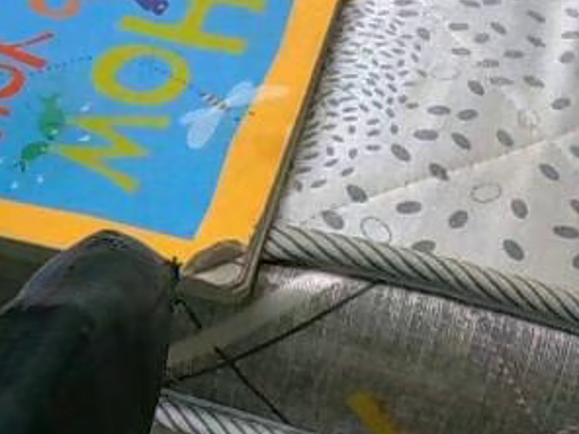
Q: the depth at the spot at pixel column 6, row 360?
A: 6.7 cm.
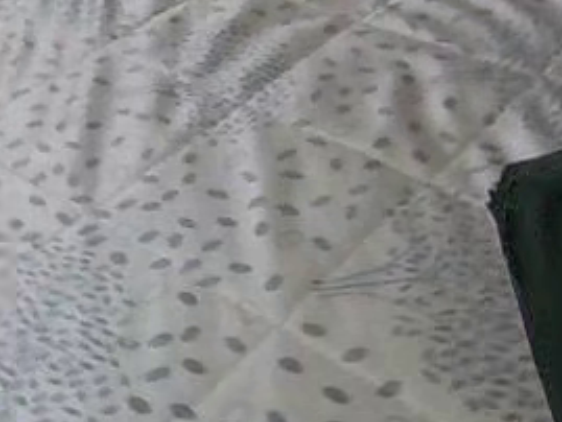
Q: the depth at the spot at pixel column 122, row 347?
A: 28.9 cm.
